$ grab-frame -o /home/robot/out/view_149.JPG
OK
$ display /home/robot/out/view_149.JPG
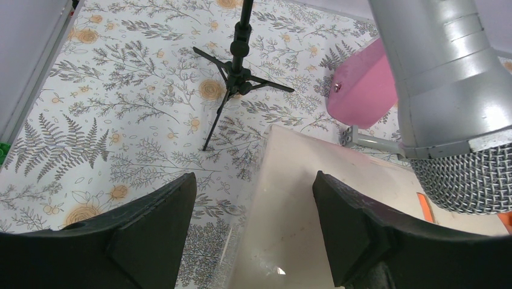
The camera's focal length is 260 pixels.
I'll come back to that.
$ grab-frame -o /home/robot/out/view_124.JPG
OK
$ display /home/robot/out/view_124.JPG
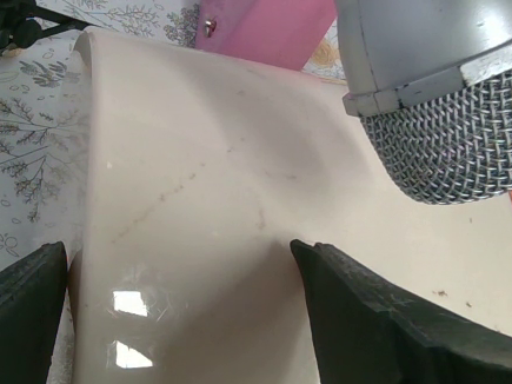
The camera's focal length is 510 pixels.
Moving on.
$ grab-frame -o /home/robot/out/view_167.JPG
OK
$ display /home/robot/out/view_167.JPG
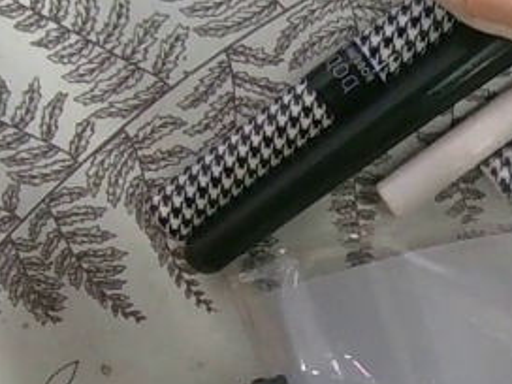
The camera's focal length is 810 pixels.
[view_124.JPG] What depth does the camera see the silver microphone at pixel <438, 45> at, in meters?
about 0.113 m
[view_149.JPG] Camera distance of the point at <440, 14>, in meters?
about 0.101 m
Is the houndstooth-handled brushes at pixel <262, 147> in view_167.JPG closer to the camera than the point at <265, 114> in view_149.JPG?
yep
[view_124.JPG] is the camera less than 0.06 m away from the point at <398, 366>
nope
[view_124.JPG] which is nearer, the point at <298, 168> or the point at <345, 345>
the point at <345, 345>
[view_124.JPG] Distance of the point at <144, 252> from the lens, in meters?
about 0.128 m
